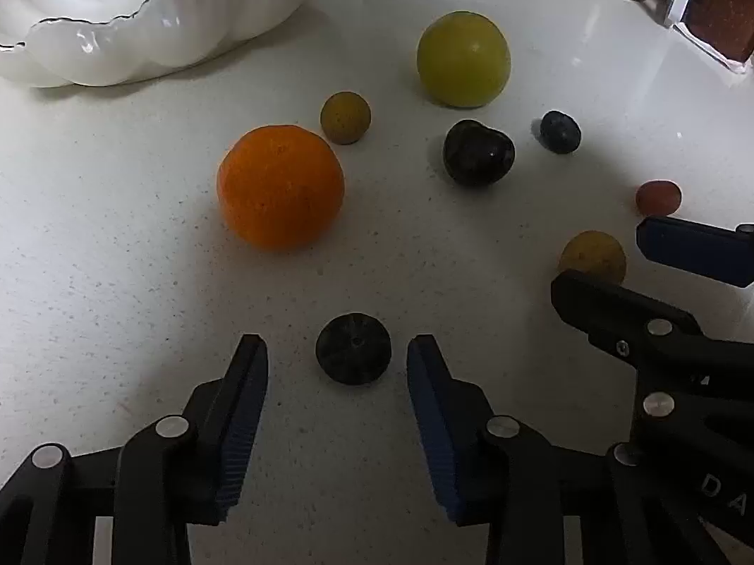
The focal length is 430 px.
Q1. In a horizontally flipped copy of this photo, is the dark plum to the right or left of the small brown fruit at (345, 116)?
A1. Left.

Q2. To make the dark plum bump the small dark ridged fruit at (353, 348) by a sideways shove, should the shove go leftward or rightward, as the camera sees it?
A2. Leftward.

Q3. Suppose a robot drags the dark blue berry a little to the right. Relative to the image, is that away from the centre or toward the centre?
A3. Away from the centre.

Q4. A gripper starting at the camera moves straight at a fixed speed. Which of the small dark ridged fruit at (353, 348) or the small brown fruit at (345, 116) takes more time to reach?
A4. The small brown fruit.

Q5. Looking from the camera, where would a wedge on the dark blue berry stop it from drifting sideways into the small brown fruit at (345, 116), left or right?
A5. Left.

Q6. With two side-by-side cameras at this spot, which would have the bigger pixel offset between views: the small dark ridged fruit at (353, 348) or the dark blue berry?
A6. The small dark ridged fruit.

